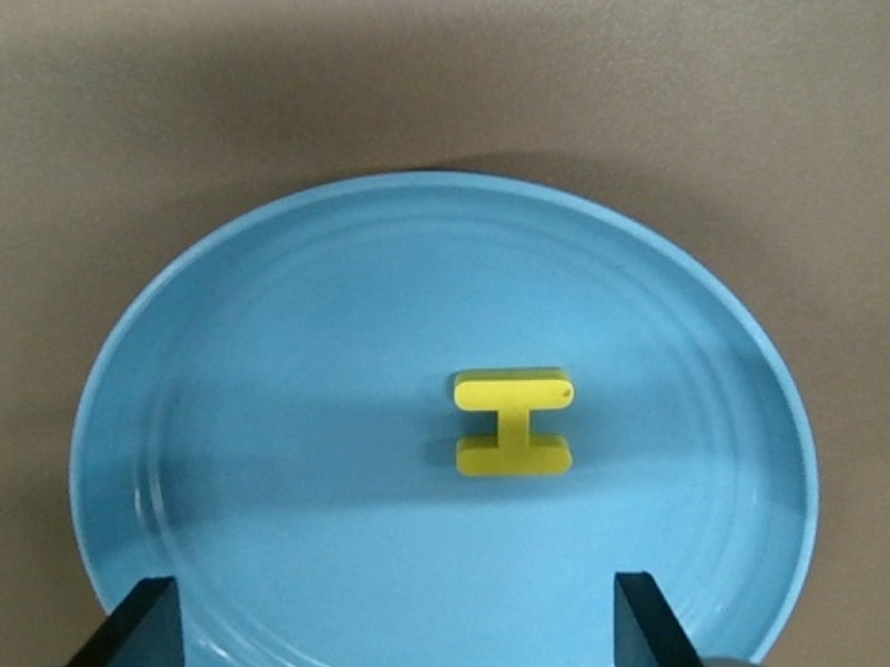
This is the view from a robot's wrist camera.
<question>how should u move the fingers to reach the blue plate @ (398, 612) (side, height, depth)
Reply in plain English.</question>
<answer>Roughly 0.4 cm to the left, 4.1 cm down and 6.3 cm forward.</answer>
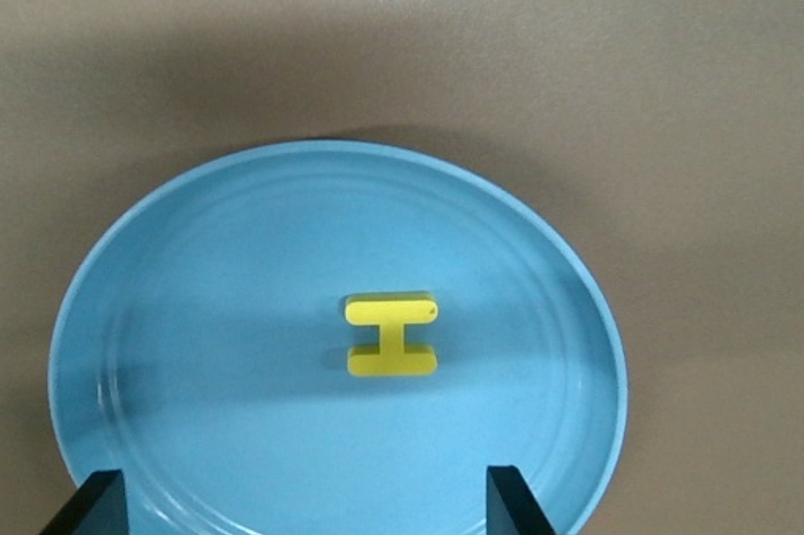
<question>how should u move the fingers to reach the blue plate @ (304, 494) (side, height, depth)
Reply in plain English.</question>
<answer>Roughly 0.6 cm to the left, 4.7 cm down and 7.7 cm forward.</answer>
